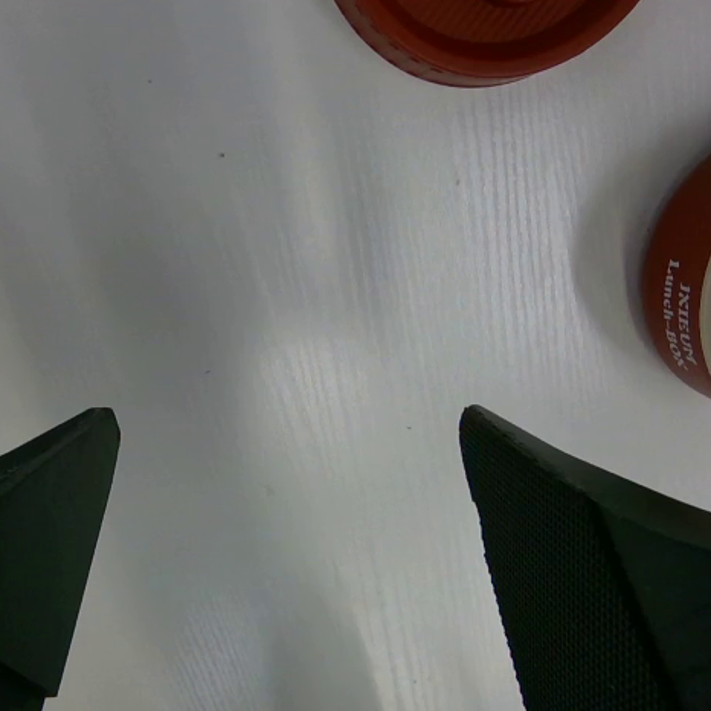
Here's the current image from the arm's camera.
Counting only the direction the gripper points, the red lid is ahead of the jaw tips by 11.9 centimetres.
Relative to the end effector, the red lid falls on the right.
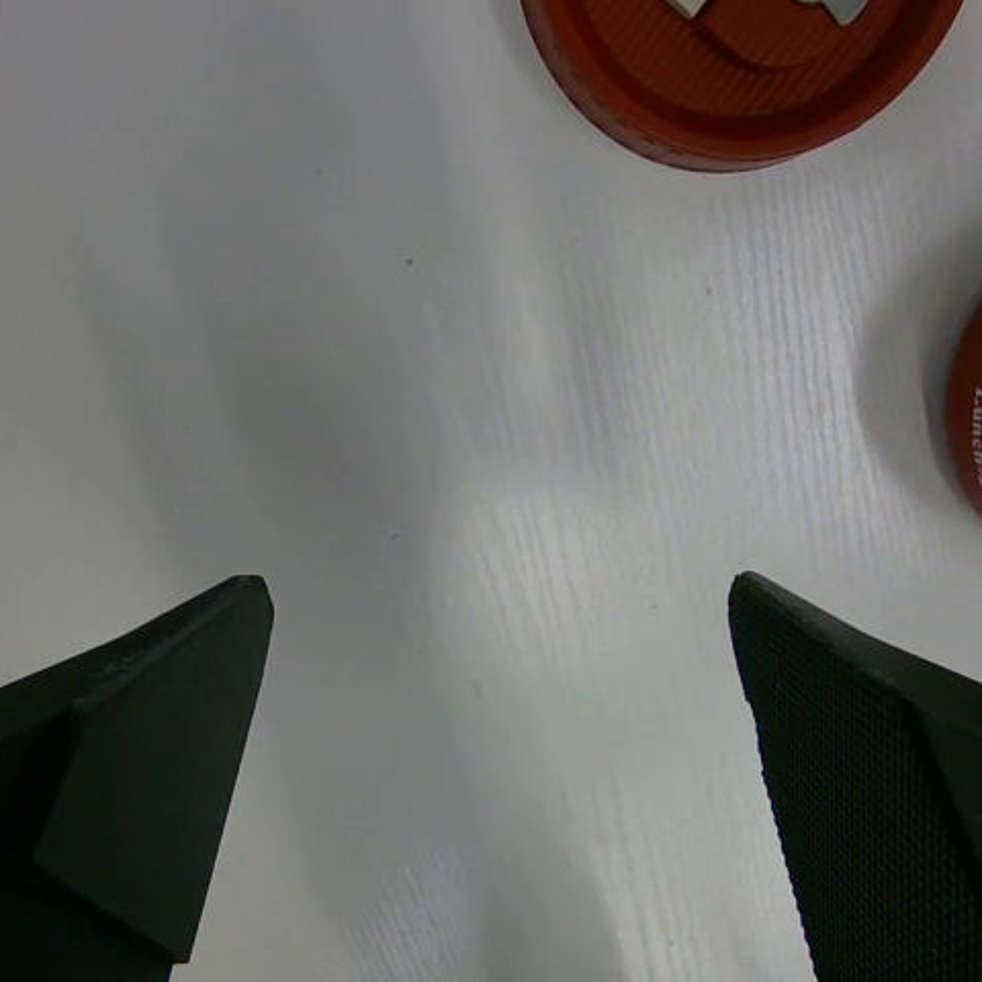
Counting only the direction the gripper points, the red lid is ahead of the jaw tips by 13.2 centimetres.
Relative to the end effector, the red lid falls on the right.
